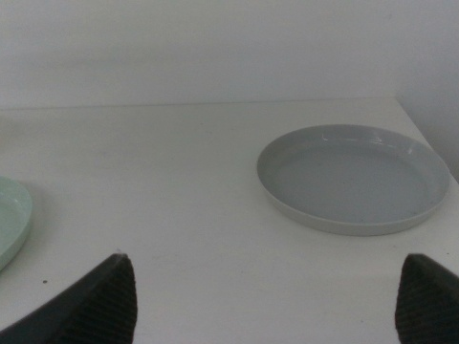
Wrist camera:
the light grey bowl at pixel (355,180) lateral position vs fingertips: 0.104 metres to the right
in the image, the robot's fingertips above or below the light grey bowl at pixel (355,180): below
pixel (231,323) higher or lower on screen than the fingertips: lower
